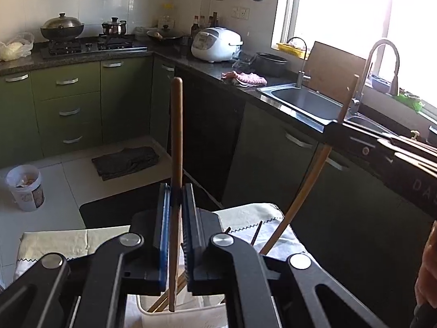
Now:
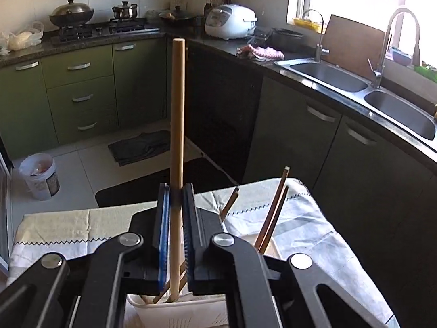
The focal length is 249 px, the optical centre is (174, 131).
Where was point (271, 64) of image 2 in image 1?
[254, 90]
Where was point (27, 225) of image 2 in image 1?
[28, 243]
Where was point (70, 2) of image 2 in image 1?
[62, 15]
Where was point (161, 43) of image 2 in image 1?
[148, 62]
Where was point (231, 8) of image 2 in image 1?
[218, 31]
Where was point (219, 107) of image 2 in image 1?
[202, 128]
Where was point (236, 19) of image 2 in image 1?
[222, 43]
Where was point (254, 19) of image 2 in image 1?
[239, 42]
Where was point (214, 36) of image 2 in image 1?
[200, 58]
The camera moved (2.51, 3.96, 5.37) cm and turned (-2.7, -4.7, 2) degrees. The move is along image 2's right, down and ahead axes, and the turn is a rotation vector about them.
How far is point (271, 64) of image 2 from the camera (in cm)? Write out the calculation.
In image 1: (254, 90)
Lens distortion: too large to triangulate
Estimated depth ≈ 100.4 cm
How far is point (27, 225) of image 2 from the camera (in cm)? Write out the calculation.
In image 1: (28, 243)
Lens distortion: too large to triangulate
Estimated depth ≈ 39.3 cm
